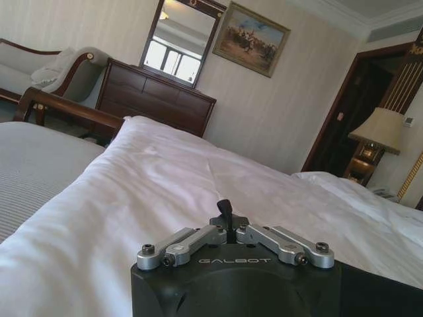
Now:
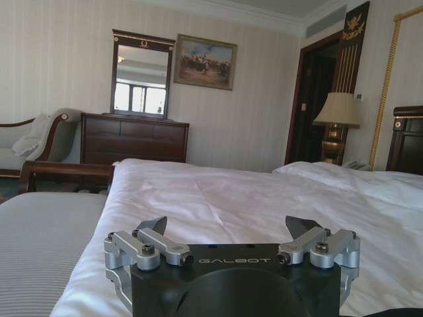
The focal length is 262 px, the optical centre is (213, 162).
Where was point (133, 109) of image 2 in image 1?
[164, 71]
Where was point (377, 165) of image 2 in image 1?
[407, 200]
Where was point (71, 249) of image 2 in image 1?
[39, 200]
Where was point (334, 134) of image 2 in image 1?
[368, 153]
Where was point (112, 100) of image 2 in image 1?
[144, 54]
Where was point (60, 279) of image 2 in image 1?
[6, 235]
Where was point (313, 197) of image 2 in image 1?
[343, 220]
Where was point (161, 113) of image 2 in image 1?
[191, 82]
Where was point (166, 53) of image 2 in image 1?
[213, 20]
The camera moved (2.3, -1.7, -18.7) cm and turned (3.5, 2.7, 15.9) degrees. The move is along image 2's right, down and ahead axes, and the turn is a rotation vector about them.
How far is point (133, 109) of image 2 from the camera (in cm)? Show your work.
In image 1: (164, 71)
Lens distortion: small
With the camera's turn undone = (164, 71) rotated by (-3.5, -2.7, -15.9) degrees = (131, 106)
Shift in y = 106 - 109 = -3 px, too small to triangulate
Depth by eye ~ 325.5 cm
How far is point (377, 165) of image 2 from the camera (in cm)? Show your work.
In image 1: (407, 200)
Lens distortion: small
With the camera's turn undone = (407, 200) rotated by (-3.5, -2.7, -15.9) degrees = (394, 163)
Shift in x = 394 - 377 = 17 px
Pixels from centre = 394 - 213 = 181 px
Depth = (focal length * move right - pixels from centre * move ahead) / shift = (262 * 2.3 - 181 * (-18.7)) / 17 = (602.6 - (-3384.7)) / 17 = 3987.3 / 17 = 234.5 cm
